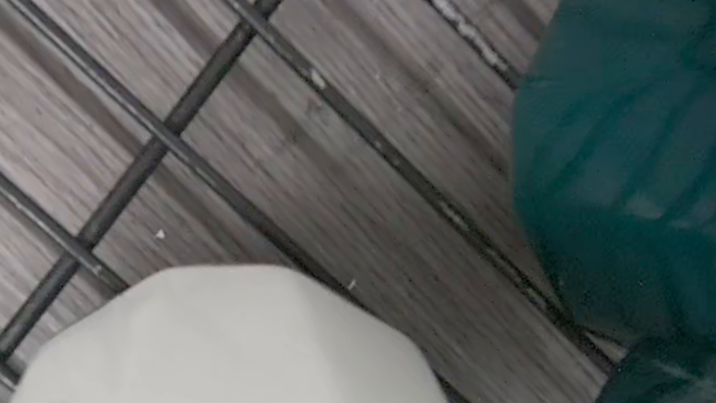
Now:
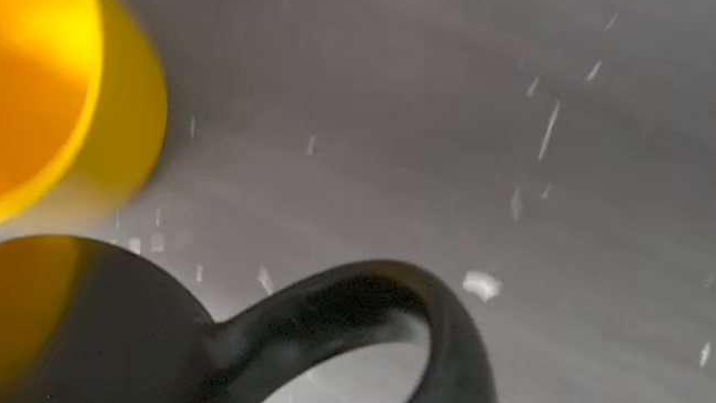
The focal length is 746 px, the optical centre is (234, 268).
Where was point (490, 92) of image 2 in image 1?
out of view
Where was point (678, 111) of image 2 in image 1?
out of view
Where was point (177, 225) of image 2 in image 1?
out of view
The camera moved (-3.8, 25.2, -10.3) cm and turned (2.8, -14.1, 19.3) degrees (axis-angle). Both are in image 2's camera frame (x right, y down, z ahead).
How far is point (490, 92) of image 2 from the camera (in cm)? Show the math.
Match in image 1: out of view, so can't triangulate
Depth by eye ≈ 27.1 cm
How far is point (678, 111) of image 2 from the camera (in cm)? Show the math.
Match in image 1: out of view, so can't triangulate
Depth by eye ≈ 26.5 cm
